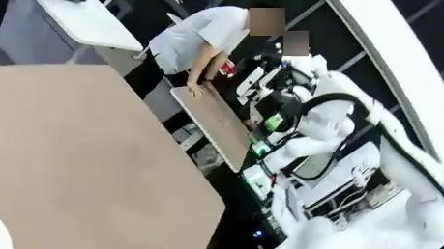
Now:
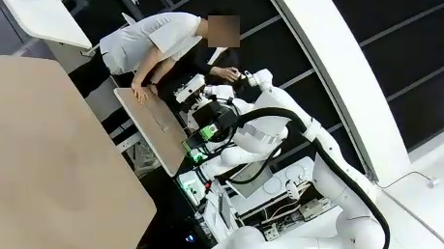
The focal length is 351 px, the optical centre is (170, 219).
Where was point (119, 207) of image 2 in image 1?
[187, 206]
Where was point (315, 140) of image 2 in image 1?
[379, 123]
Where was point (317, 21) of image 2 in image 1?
[362, 2]
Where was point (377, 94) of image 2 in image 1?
[431, 70]
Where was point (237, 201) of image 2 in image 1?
[304, 192]
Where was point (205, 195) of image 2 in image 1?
[271, 189]
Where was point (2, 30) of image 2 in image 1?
[50, 42]
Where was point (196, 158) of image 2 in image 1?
[259, 152]
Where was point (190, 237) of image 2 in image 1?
[258, 233]
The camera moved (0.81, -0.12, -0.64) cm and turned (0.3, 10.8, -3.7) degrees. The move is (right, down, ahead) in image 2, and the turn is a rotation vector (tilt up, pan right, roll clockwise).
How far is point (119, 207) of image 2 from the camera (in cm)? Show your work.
Same point in image 1: (187, 206)
Lens distortion: small
Without the rotation = (187, 206) rotated by (-0.3, -10.8, 3.7) degrees = (121, 207)
Disparity in x = 121 − 119 = 2 px, too small to triangulate
Estimated depth ≈ 90.5 cm
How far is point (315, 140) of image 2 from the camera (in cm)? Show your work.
Same point in image 1: (379, 123)
Lens distortion: too large to triangulate
Estimated depth ≈ 76.1 cm
